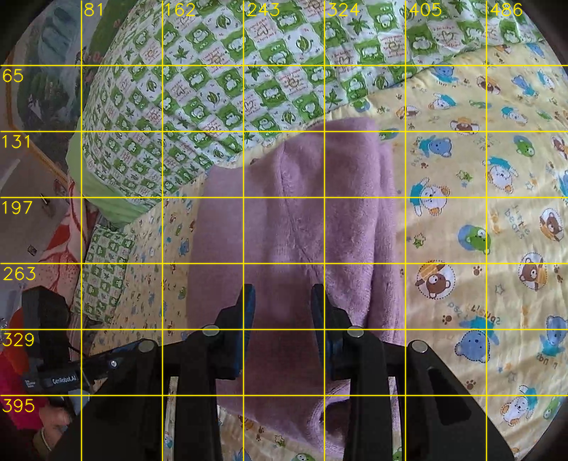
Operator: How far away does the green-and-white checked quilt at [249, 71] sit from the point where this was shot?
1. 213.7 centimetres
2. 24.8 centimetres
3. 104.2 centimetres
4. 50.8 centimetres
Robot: 2
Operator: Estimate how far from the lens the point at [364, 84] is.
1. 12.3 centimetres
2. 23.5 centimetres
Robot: 2
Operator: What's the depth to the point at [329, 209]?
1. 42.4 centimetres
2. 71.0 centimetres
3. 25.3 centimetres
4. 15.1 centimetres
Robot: 4
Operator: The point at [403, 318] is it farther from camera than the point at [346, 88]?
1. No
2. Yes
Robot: 1
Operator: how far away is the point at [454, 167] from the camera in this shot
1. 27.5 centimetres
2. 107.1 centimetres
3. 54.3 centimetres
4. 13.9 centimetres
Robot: 4
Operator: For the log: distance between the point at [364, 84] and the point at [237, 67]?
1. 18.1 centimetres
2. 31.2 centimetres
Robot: 1
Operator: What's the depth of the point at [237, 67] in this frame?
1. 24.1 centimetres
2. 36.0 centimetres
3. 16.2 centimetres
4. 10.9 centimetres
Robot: 1
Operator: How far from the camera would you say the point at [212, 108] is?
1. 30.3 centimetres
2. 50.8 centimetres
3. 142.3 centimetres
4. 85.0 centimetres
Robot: 1
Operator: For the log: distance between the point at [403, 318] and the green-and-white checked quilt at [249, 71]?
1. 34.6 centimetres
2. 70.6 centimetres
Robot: 1
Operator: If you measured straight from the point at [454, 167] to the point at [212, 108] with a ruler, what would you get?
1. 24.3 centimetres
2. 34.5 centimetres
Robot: 2
